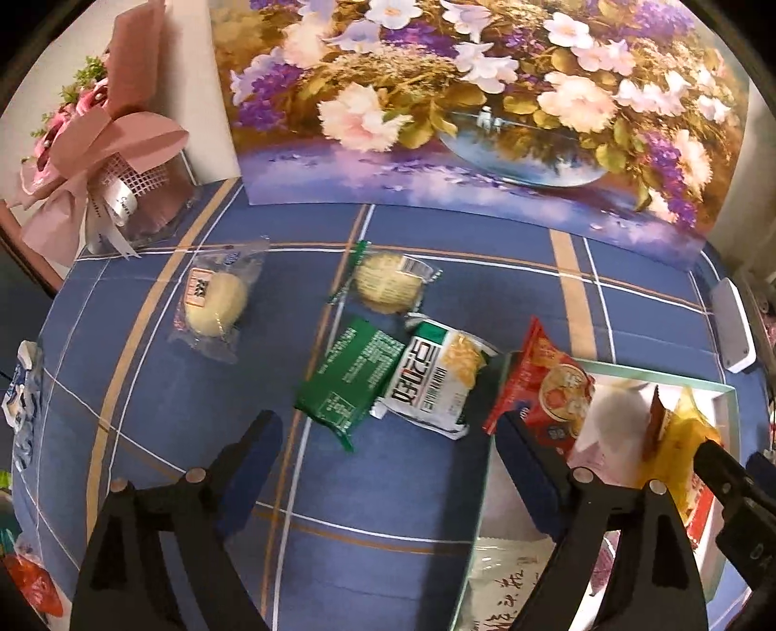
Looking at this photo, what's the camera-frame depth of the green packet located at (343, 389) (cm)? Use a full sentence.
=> Looking through the camera, the green packet located at (343, 389) is about 18.1 cm away.
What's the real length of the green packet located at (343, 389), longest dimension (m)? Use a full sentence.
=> The span of the green packet located at (343, 389) along its longest direction is 0.070 m.
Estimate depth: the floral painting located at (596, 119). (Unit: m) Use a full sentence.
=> From where the picture was taken, the floral painting located at (596, 119) is about 0.165 m away.
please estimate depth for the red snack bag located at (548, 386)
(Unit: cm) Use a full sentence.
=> Seen from the camera, the red snack bag located at (548, 386) lies at a depth of 14.7 cm.
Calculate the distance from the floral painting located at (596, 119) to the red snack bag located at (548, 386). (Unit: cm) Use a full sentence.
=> Measured in 3D, the distance from the floral painting located at (596, 119) to the red snack bag located at (548, 386) is 24.6 cm.
